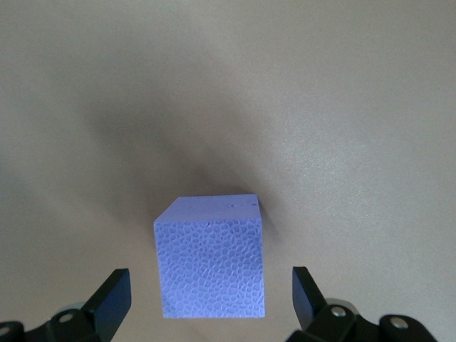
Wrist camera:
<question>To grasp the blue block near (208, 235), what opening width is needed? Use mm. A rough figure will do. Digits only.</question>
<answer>58</answer>
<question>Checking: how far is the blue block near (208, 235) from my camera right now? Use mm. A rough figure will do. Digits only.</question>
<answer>152</answer>
